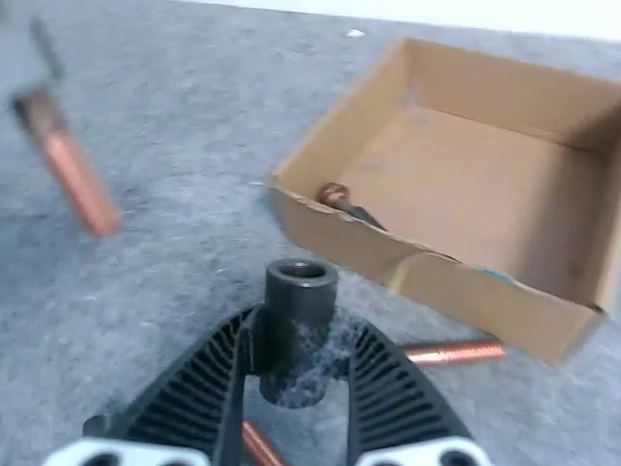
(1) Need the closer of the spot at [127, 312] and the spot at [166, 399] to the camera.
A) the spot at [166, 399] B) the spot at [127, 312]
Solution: A
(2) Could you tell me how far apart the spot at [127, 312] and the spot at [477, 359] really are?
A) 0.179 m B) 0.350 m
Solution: A
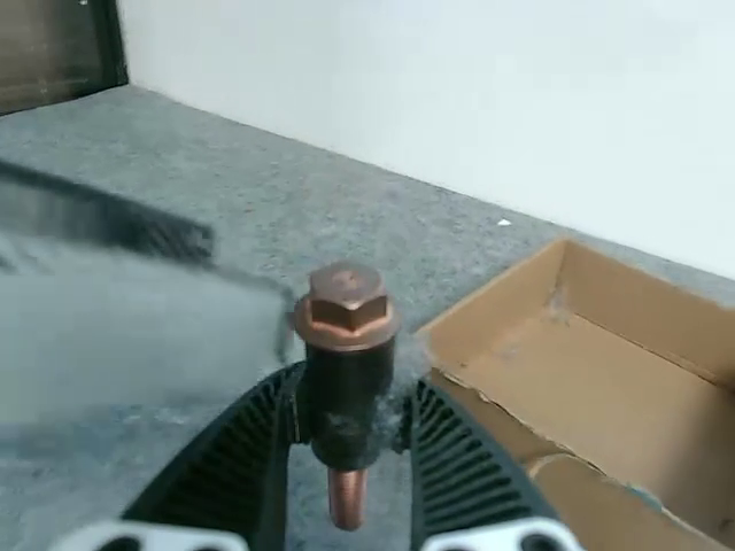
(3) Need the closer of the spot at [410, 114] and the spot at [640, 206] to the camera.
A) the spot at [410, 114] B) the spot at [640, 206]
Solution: B
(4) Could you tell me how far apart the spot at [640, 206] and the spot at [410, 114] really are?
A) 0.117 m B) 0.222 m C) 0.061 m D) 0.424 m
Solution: B
